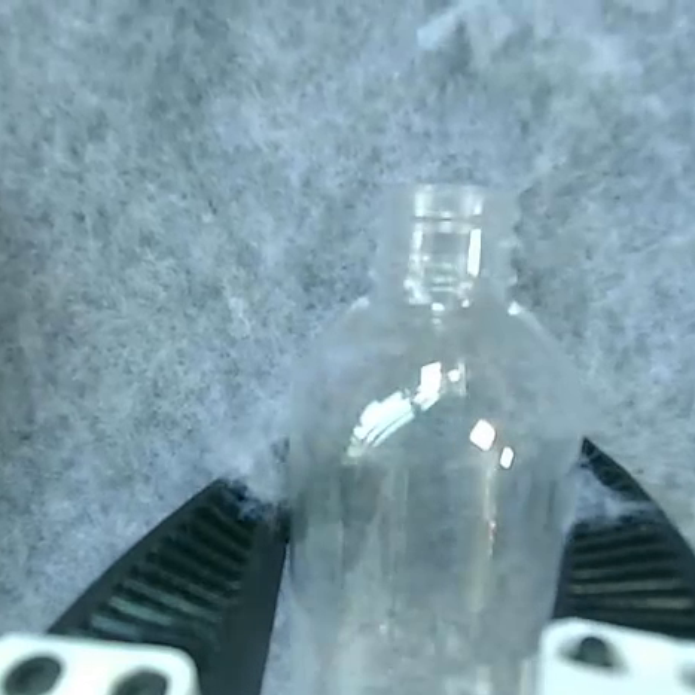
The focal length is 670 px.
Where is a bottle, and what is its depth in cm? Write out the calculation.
Location: (436, 432)
Opposite edges: (290, 449), (578, 449)
Span in the image = 578 − 290 = 288 px
Actual span ≈ 4.7 cm
Distance = focal length × actual span / span in the image = 670 × 4.7 / 288 = 10.9 cm
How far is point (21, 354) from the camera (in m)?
0.128
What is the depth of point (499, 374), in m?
0.104
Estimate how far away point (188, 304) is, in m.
0.120
